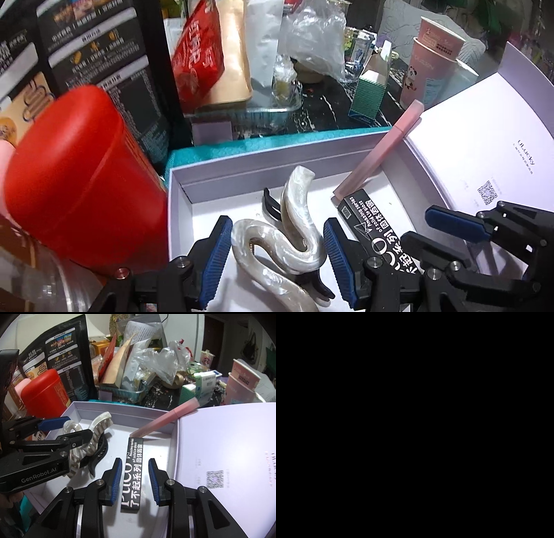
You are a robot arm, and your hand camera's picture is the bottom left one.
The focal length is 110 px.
Say the depth of the black lip-gloss box at (132, 471).
a. 315mm
b. 149mm
b.
Does the gap between the lens and pixel (57, 418) exceed 60mm?
a. No
b. Yes
b.
Who is nearer to the camera, pixel (185, 411) or pixel (139, 343)?
a. pixel (139, 343)
b. pixel (185, 411)
b.
